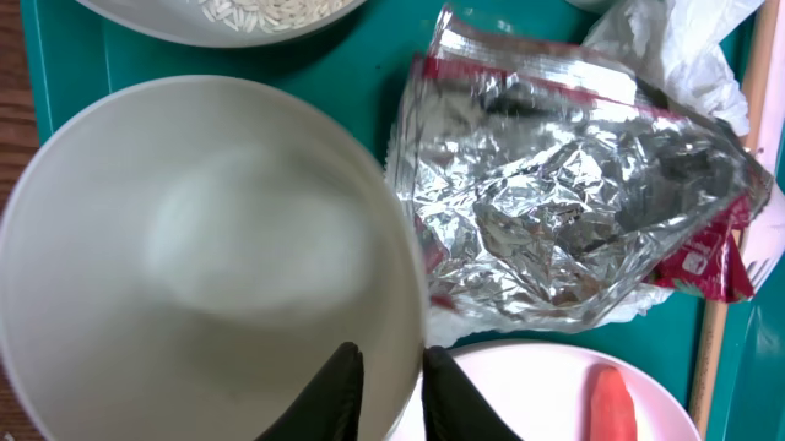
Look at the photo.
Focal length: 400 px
Q1. gripper aperture needed for the wrapper at (559,181)?
a: 9.8 centimetres b: 4.9 centimetres c: 19.5 centimetres d: 38.8 centimetres
A1. a: 9.8 centimetres

Q2. Seen from the camera, which is farther off, the carrot at (606,393) or the white bowl at (209,251)?
a: the carrot b: the white bowl
A2. a: the carrot

Q3. depth of the wrapper at (559,181)
a: 12.2 centimetres b: 6.8 centimetres c: 22.1 centimetres d: 40.1 centimetres
A3. a: 12.2 centimetres

